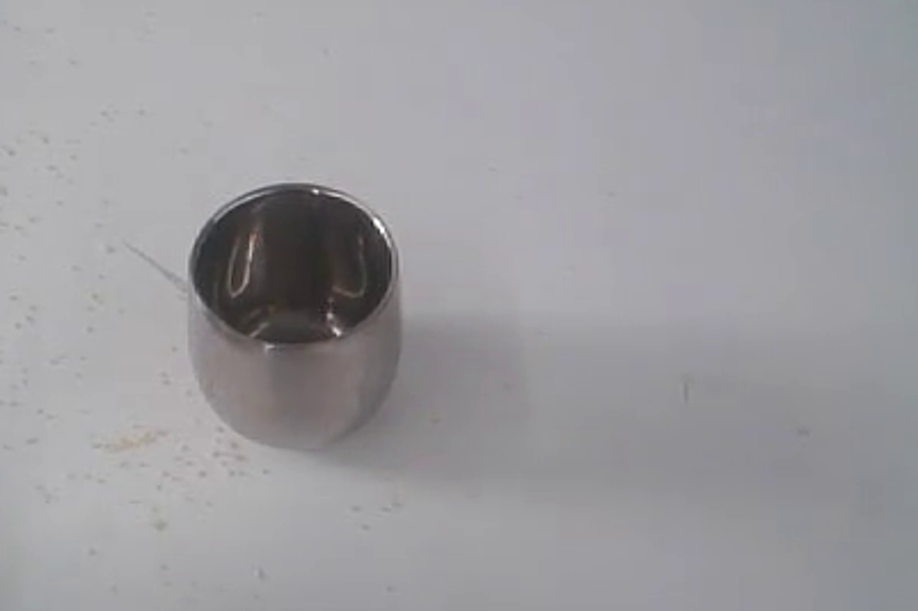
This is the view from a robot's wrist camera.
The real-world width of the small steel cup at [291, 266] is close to 0.07 meters.
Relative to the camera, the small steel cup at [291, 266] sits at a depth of 0.41 meters.
